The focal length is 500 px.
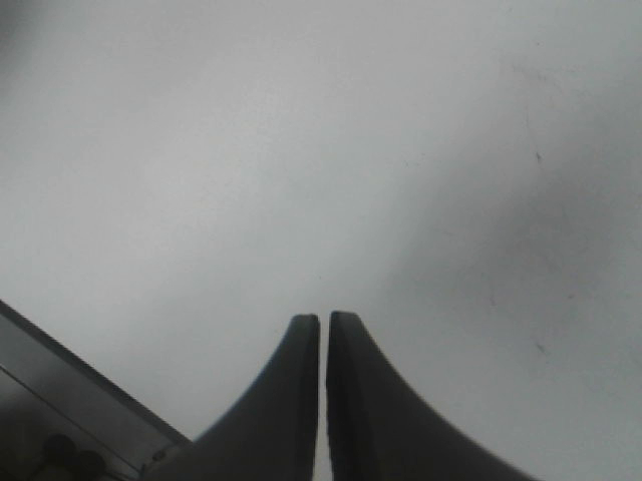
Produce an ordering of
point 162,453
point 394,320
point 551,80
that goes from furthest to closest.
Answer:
point 162,453
point 394,320
point 551,80

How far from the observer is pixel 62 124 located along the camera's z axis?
0.768 ft

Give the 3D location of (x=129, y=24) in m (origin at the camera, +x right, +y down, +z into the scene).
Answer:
(-0.085, -0.087, 0.224)

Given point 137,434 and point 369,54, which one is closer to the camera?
point 369,54

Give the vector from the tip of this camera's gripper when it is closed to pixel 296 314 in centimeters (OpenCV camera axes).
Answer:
(-1.2, 1.2, 11.3)

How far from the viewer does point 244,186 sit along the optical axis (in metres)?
0.228

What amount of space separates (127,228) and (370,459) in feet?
0.656

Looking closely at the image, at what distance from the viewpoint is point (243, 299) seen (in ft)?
0.771

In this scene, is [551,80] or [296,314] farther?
[296,314]

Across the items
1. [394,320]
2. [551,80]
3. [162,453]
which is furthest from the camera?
[162,453]

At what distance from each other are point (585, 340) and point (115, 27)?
0.248 meters

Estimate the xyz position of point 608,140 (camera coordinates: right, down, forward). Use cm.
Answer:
(11.8, -3.3, 20.8)

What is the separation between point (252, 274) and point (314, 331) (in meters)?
0.130

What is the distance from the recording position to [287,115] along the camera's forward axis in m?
0.221

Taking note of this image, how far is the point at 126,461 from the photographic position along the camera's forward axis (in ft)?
0.829

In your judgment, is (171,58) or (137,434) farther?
(137,434)

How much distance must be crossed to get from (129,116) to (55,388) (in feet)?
0.460

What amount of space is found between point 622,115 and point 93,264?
242 mm

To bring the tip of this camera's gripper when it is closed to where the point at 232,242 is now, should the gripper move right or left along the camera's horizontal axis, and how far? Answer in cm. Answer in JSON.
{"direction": "left", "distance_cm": 4.1}

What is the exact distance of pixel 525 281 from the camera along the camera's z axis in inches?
8.63

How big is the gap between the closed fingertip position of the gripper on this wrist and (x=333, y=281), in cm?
10.9

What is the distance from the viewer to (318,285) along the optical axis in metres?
0.230

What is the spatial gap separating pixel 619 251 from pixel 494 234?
51 mm

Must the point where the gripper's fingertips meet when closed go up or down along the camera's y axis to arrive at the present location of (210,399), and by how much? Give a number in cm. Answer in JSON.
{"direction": "down", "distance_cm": 5.5}

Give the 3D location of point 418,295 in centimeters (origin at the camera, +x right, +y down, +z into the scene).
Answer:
(4.4, 3.3, 22.5)

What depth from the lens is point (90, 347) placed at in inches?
9.71

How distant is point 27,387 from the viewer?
253 millimetres
